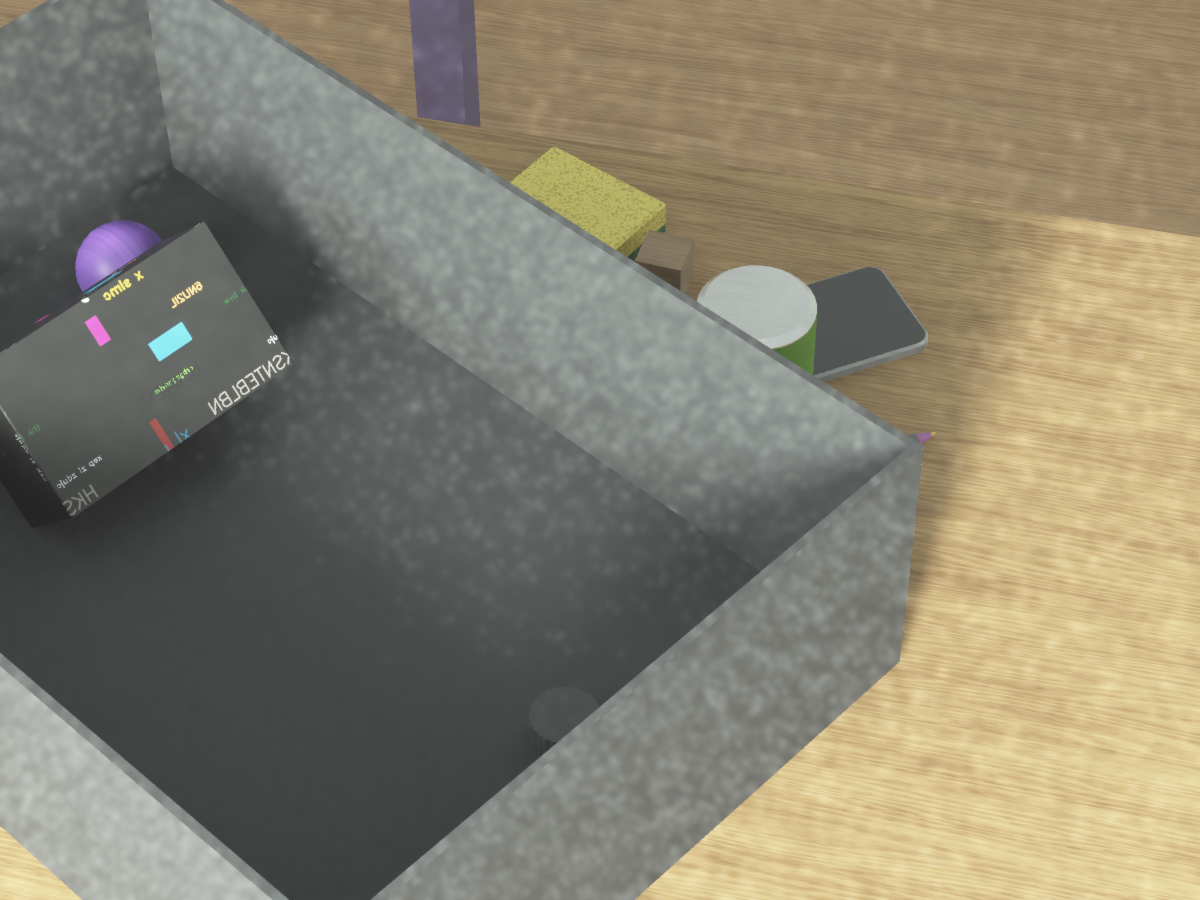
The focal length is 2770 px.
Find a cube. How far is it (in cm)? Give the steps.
Location: (668, 258)
Edge pixels: (642, 245), (693, 268)
Span in the image = sqrt((693 - 642)^2 + (268 - 245)^2) = 56 px
Real span ≈ 3.4 cm
Distance from the camera = focal length * real span / span in the image = 2770 * 3.4 / 56 = 168.2 cm
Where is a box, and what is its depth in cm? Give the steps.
Location: (128, 374)
Edge pixels: (69, 300), (167, 451)
Span in the image = sqrt((167 - 69)^2 + (451 - 300)^2) = 180 px
Real span ≈ 9.9 cm
Distance from the camera = focal length * real span / span in the image = 2770 * 9.9 / 180 = 152.3 cm
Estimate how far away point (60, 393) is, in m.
1.512
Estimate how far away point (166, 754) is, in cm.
145.3
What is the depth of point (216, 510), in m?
1.571
